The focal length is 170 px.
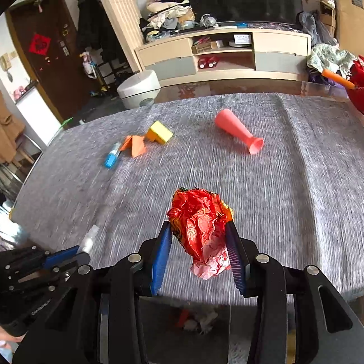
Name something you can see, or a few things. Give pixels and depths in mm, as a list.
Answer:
- crumpled red paper wad [200,221]: 106 mm
- cabinet [225,59]: 1318 mm

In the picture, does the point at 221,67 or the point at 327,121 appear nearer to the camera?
the point at 327,121

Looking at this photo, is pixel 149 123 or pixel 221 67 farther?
pixel 221 67

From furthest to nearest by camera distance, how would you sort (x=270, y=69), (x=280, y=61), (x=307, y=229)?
(x=270, y=69) > (x=280, y=61) > (x=307, y=229)

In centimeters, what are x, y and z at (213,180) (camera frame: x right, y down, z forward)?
(4.3, -0.3, 23.4)

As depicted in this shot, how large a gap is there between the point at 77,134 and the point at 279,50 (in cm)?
145.0

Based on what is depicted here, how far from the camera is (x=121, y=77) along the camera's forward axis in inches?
67.79

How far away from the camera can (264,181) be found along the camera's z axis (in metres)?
0.21

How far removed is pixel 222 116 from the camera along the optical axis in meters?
0.26

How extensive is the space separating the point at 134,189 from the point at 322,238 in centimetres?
27.1

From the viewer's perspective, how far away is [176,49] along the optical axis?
1135mm

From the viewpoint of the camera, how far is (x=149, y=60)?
1.25 meters

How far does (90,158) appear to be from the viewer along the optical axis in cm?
35.9

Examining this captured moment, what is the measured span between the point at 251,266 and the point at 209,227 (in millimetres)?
41

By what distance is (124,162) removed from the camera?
0.31m

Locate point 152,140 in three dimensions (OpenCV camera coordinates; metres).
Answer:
(-0.056, -0.079, 0.317)

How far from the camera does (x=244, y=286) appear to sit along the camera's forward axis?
61 mm

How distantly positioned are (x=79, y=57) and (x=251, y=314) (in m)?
2.83
